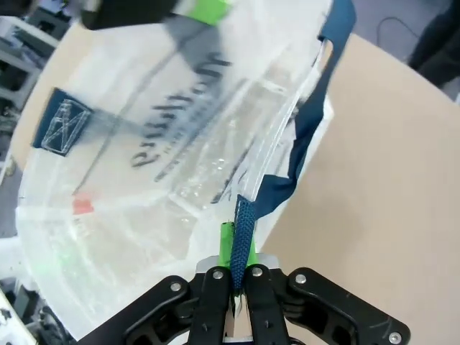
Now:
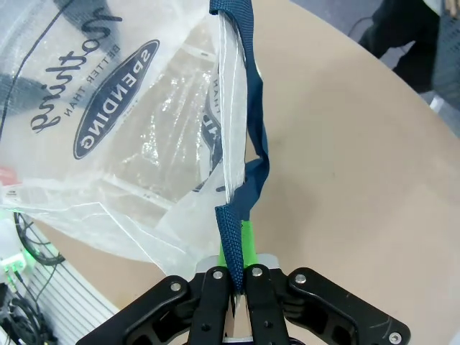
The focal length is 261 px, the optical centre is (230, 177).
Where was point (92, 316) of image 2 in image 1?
hidden
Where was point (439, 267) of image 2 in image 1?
out of view
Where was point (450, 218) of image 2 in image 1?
out of view
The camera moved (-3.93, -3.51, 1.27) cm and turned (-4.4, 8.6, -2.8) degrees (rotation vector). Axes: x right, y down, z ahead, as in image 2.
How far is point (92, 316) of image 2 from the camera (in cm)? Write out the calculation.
Match in image 1: hidden, so can't triangulate
Estimated depth ≈ 55.3 cm
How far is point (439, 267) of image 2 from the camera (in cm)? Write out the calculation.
Match in image 1: out of view, so can't triangulate
Estimated depth ≈ 32.5 cm
